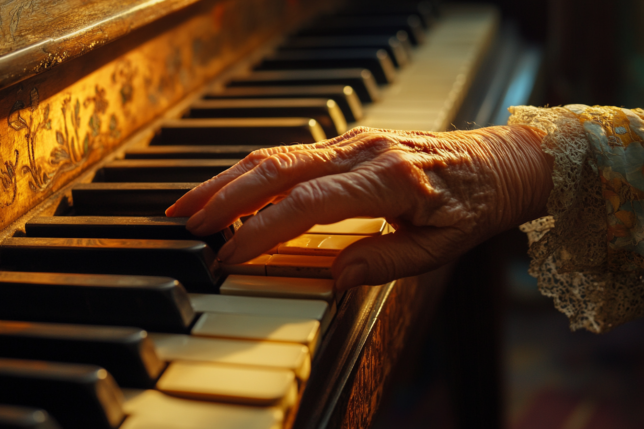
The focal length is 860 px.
the piano key at (121,228) grasp width (m): 0.009
the piano key at (121,228) maximum length (m): 0.085
distance camera to the white piano key at (234,352) (m): 0.303
